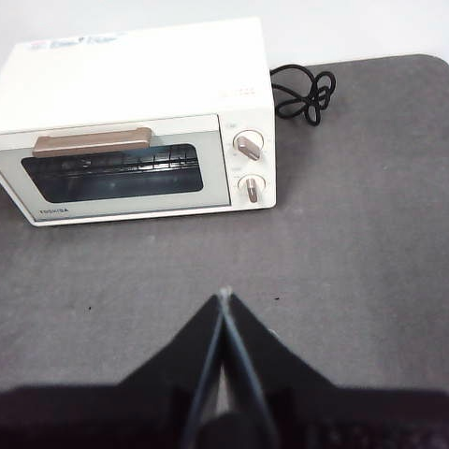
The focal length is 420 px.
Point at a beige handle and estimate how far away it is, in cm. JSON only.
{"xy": [136, 139], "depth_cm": 47.3}
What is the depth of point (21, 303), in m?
0.571
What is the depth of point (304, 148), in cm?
71.4
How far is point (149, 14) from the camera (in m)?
0.781
